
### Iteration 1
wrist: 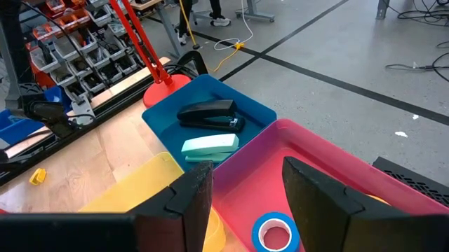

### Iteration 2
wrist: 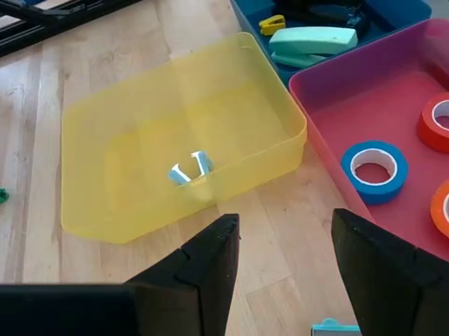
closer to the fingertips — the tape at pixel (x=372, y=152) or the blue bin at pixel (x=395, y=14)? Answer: The tape
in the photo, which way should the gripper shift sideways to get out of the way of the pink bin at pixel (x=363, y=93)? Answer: Left
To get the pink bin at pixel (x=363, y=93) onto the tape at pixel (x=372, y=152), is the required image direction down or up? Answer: Down
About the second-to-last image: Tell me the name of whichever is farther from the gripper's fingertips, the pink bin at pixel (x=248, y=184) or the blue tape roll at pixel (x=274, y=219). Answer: The pink bin
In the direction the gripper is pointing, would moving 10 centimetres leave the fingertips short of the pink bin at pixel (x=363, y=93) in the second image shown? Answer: Yes
